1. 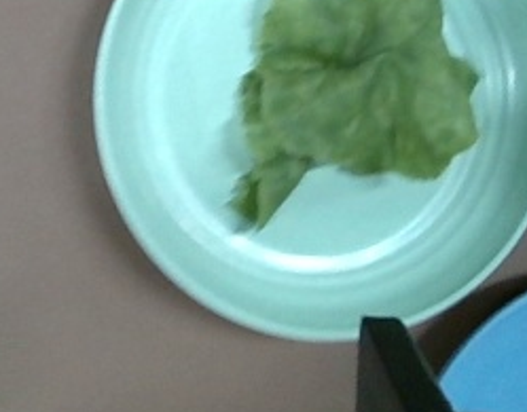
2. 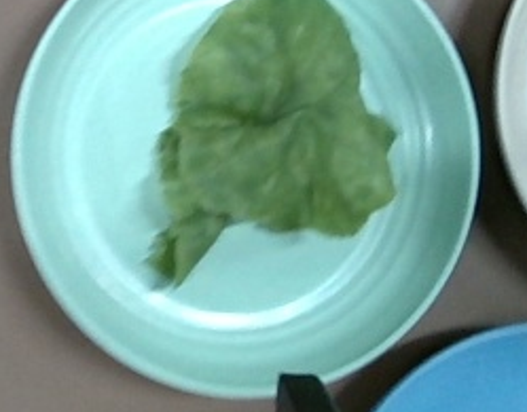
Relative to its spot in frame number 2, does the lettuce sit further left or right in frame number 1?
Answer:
Right.
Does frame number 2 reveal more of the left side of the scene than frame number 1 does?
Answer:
No.
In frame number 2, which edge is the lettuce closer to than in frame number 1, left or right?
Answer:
Left.
